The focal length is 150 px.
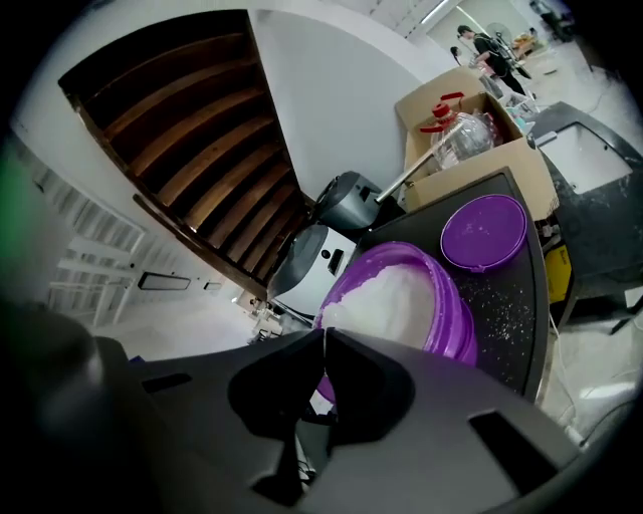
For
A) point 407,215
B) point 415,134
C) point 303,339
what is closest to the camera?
point 303,339

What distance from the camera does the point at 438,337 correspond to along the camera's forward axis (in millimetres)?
69

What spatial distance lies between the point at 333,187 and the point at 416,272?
113.7 centimetres

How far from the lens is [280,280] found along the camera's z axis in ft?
2.433

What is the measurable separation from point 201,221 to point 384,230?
1.247m

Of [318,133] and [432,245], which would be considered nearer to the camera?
[432,245]

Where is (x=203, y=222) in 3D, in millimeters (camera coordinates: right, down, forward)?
(-944, -252, 970)

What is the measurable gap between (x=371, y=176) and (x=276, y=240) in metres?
1.349

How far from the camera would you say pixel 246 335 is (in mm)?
3157

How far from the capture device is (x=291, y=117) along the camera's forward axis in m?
1.073

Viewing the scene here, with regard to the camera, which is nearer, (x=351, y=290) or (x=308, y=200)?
(x=351, y=290)

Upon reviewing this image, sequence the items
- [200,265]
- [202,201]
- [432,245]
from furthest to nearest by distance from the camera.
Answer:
[200,265]
[202,201]
[432,245]

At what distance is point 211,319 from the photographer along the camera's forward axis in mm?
2851

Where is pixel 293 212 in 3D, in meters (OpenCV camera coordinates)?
(-0.434, -0.581, 1.991)

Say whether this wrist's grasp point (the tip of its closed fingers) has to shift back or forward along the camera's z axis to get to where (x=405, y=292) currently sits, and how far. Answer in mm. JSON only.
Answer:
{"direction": "forward", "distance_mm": 39}

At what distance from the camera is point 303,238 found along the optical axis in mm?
783

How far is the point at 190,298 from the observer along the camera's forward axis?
273.8 cm

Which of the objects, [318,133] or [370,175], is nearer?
[318,133]

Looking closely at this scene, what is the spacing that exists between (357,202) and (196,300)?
402.3 cm

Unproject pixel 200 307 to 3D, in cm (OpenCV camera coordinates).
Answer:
(-292.7, 123.4, 283.7)

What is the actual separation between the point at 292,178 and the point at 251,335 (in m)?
3.597

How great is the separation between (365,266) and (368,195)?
1100 millimetres

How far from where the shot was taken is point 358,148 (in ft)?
3.720

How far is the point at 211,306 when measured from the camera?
3.132 m

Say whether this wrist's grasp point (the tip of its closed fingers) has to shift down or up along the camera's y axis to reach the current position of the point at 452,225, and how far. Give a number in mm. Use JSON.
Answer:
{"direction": "up", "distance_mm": 115}

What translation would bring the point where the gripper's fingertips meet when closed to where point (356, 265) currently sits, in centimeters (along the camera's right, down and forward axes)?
(4.8, -3.9, 9.6)

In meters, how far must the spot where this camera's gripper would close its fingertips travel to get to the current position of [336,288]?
0.108
